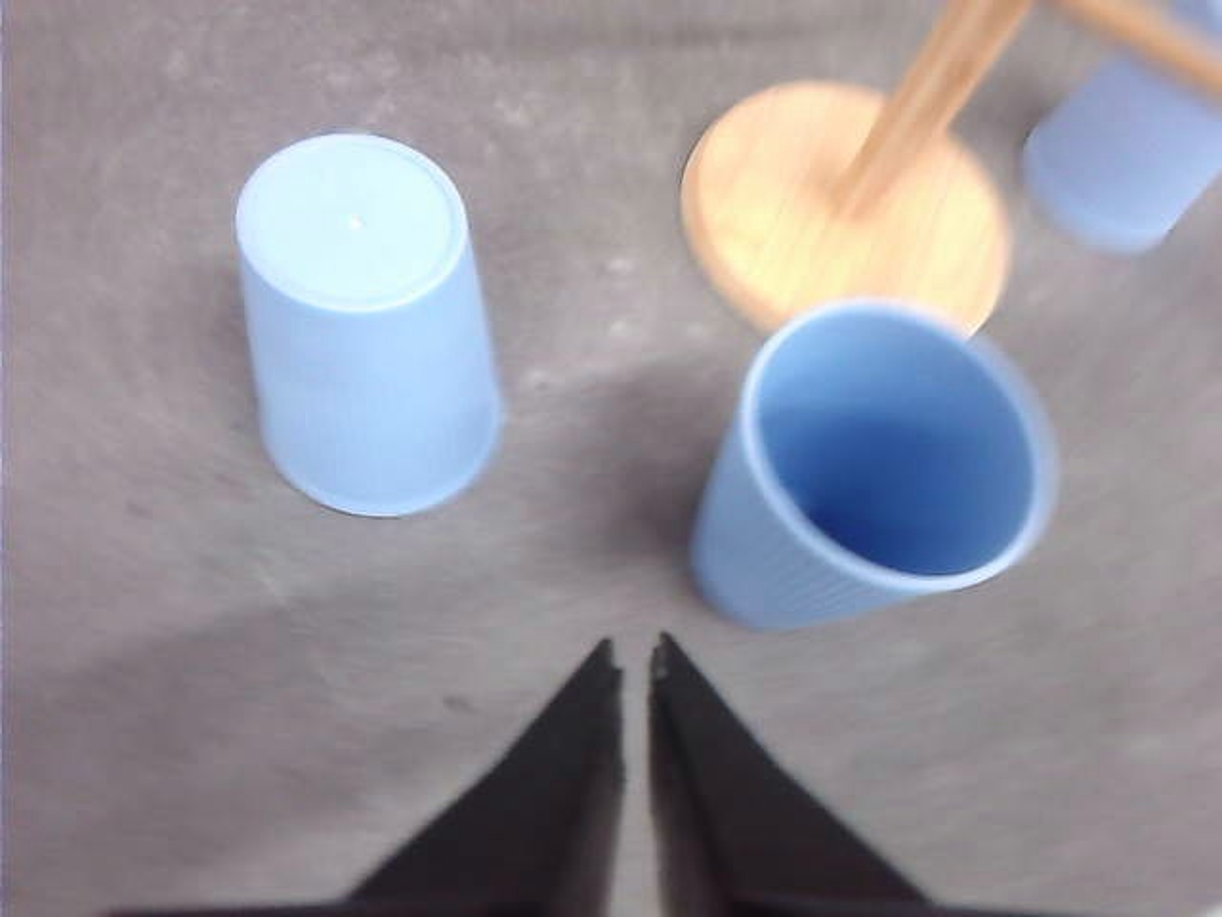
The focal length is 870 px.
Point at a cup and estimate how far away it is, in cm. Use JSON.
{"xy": [884, 472], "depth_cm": 29.5}
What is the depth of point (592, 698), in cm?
10.3
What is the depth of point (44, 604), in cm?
27.5
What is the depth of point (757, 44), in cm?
44.6
